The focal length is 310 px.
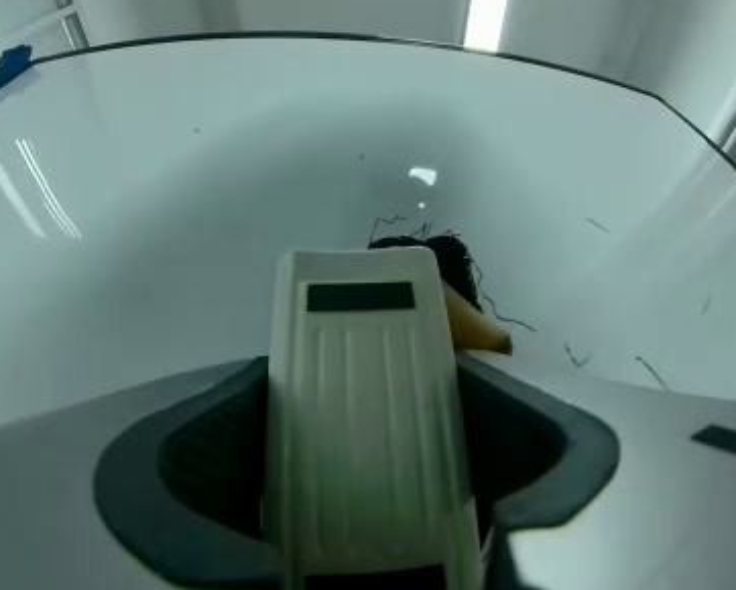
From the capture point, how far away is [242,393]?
72mm

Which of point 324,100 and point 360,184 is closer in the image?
point 360,184

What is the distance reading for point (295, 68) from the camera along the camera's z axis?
237mm

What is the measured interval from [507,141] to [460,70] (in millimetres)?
148

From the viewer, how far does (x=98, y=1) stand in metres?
0.508

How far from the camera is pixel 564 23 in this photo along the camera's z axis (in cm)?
121.1

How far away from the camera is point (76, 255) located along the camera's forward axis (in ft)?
0.387

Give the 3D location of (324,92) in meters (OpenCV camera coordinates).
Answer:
(-0.036, -0.169, 0.218)

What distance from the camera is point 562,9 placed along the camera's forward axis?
3.723ft

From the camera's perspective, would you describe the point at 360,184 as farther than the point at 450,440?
Yes

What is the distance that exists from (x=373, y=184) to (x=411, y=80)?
6.62 inches

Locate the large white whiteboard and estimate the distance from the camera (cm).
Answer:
[108, 289], 11.5 cm

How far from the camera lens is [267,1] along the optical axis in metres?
1.118

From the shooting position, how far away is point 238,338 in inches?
4.55

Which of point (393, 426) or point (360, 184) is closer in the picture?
point (393, 426)

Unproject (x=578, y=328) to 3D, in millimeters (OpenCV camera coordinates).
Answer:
(100, 20, 136)

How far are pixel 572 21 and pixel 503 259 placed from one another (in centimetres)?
223.6

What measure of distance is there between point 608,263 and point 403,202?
12.9 centimetres
